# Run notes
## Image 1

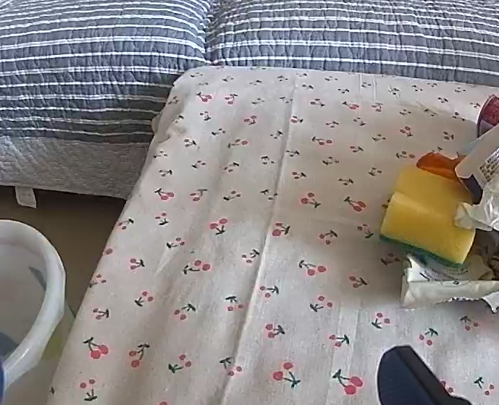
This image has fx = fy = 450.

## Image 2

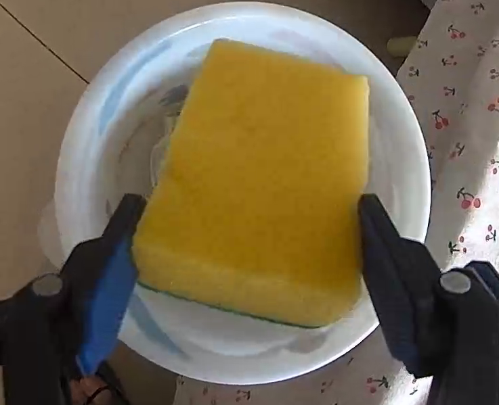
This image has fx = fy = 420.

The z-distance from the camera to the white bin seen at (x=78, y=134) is 163 mm.
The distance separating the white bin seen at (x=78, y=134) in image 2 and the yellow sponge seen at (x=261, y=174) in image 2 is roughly 92 mm.
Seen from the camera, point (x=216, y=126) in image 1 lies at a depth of 438 mm.
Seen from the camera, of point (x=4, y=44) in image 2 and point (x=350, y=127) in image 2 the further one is point (x=4, y=44) in image 2.
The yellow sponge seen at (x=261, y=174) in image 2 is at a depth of 115 mm.
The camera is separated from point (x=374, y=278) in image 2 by 96 mm.
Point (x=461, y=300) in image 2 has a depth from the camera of 75 mm.
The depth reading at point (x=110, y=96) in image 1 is 577 mm.
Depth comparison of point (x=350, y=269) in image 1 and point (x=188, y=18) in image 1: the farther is point (x=188, y=18) in image 1.
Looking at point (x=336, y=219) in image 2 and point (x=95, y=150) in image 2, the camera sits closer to point (x=336, y=219) in image 2.
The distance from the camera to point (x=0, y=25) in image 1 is 581 mm.
